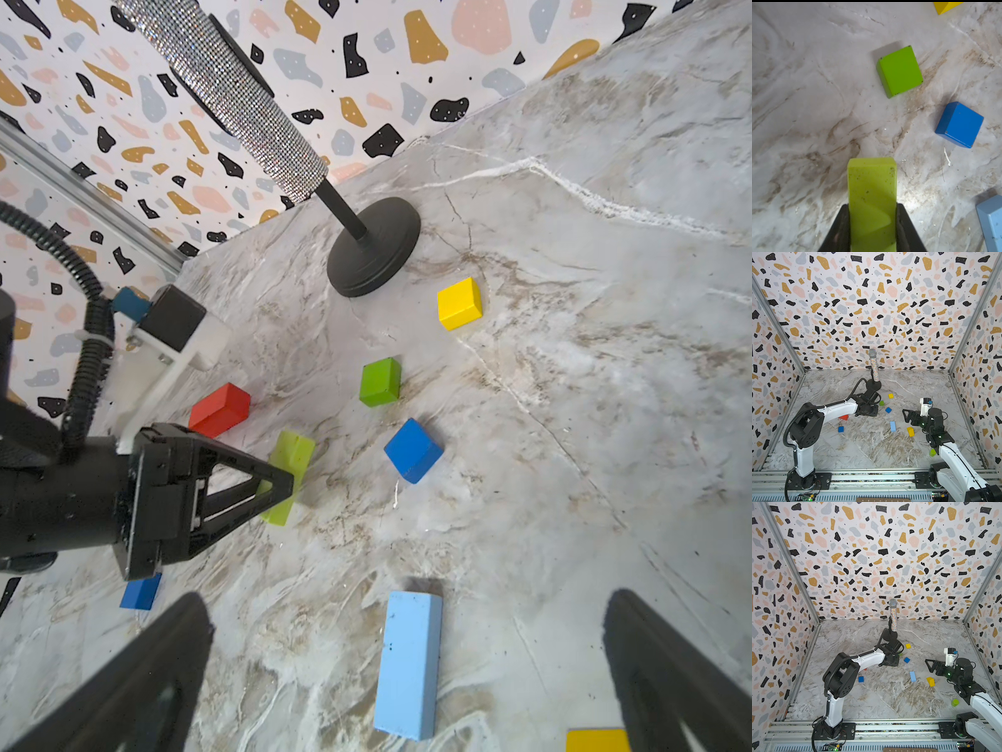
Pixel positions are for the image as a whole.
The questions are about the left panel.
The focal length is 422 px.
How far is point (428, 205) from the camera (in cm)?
43.4
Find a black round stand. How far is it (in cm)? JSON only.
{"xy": [373, 248], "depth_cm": 41.7}
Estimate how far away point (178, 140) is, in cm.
62.6
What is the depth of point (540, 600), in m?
0.212
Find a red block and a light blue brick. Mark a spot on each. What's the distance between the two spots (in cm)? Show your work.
Red block: at (219, 410), depth ≈ 42.8 cm
Light blue brick: at (410, 664), depth ≈ 21.9 cm
Offset across the image ≈ 21.9 cm
Depth offset = 42.8 - 21.9 = 20.9 cm
Straight-line distance = √(offset across the image² + depth offset²) = √(21.9² + 20.9²) = 30.3 cm
